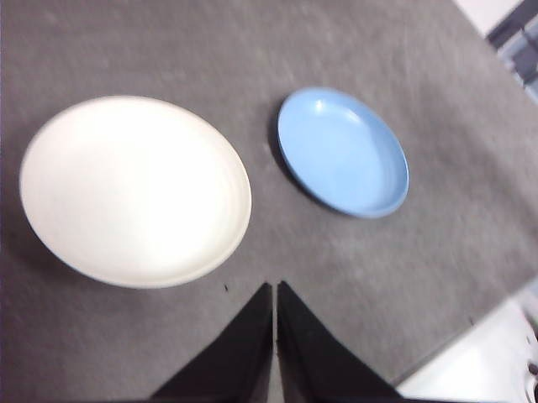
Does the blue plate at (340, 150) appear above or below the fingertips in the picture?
above
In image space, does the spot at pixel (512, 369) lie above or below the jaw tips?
below
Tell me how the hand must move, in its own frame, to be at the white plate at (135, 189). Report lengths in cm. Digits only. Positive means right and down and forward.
(-13.6, 4.7, 24.6)
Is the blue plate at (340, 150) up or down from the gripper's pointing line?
down
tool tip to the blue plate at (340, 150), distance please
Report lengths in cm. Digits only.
42.3
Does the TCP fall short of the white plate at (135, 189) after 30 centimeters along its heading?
no
